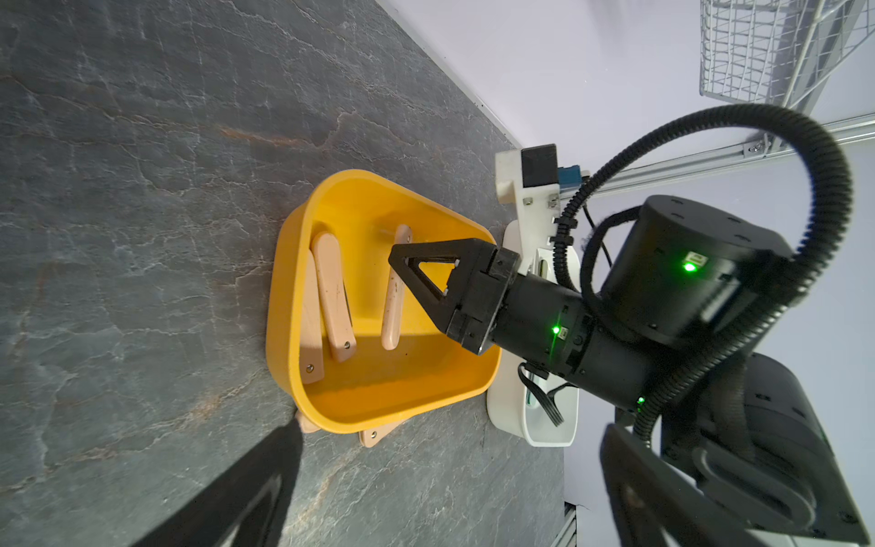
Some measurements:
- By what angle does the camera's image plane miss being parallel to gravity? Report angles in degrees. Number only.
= 39
